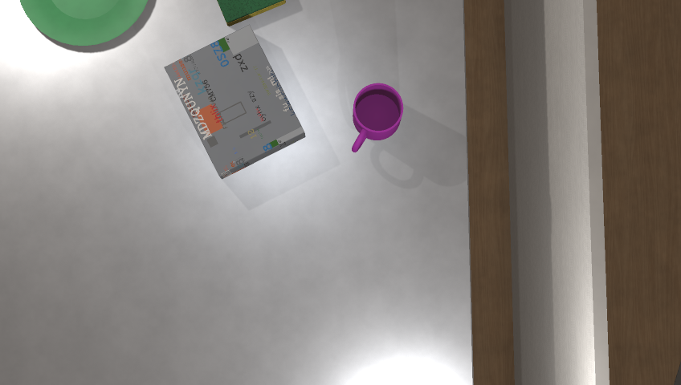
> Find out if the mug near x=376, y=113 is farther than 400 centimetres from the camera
no
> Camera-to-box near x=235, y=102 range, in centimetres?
The box near x=235, y=102 sits about 232 centimetres away.
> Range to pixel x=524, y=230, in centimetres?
It's roughly 285 centimetres from the lens.
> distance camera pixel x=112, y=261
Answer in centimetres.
Somewhere near 236 centimetres.
